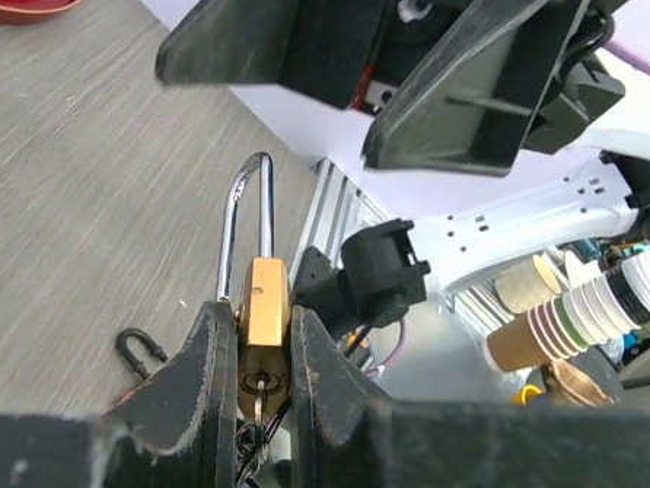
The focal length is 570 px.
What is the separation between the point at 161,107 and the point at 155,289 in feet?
0.779

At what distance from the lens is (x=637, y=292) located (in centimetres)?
78.4

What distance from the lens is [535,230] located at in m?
0.523

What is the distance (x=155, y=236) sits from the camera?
52.0cm

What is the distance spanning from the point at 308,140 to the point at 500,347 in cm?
43.3

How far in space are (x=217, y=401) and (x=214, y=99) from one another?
67.5cm

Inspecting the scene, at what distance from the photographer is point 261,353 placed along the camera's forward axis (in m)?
0.119

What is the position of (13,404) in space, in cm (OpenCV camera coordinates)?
(-20.0, 10.3, 35.0)

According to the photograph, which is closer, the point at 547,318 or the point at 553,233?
the point at 553,233

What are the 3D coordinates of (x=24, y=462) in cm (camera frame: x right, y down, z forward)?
(-1.7, 1.2, 3.1)

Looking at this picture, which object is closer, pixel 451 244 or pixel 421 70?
pixel 421 70

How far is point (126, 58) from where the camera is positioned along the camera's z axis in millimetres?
620

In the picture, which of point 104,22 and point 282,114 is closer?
point 104,22

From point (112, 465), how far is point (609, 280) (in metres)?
0.878

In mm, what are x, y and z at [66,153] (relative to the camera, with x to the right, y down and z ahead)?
(-228, -80, 487)

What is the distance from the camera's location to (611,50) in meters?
0.379

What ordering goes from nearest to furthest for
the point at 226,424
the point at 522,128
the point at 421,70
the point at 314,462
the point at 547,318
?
the point at 314,462 → the point at 226,424 → the point at 421,70 → the point at 522,128 → the point at 547,318

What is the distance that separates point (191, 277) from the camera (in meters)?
0.528

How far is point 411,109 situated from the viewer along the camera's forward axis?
0.528 feet

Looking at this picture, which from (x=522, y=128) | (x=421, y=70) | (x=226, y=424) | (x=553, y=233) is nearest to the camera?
(x=226, y=424)

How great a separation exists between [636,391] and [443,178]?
4.209 feet

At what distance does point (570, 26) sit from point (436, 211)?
27.93 inches

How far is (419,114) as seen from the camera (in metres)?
0.164
